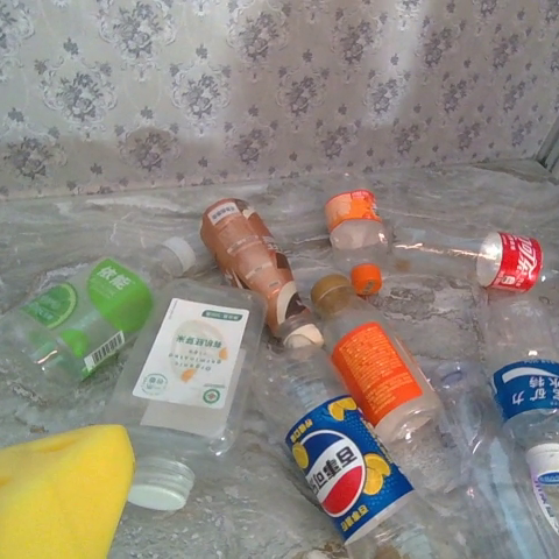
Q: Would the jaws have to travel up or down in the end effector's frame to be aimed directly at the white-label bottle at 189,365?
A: down
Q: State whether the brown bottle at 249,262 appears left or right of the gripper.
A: left
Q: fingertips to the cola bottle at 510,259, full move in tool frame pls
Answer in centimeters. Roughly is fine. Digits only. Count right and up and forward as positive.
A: 16, -11, 37
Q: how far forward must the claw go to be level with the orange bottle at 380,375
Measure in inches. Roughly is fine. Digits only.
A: 8
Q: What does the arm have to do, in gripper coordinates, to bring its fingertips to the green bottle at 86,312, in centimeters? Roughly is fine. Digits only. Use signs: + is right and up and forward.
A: -19, -9, 21
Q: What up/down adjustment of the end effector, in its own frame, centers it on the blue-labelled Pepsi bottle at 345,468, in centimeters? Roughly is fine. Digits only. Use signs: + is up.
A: -16
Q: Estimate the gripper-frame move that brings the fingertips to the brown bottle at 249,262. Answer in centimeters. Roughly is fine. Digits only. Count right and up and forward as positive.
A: -9, -9, 30
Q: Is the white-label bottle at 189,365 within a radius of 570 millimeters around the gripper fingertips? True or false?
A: True.
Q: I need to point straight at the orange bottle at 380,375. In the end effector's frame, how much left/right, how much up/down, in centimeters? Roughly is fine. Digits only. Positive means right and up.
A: 2, -14
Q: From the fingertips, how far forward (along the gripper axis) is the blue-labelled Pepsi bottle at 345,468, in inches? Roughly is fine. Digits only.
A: 5
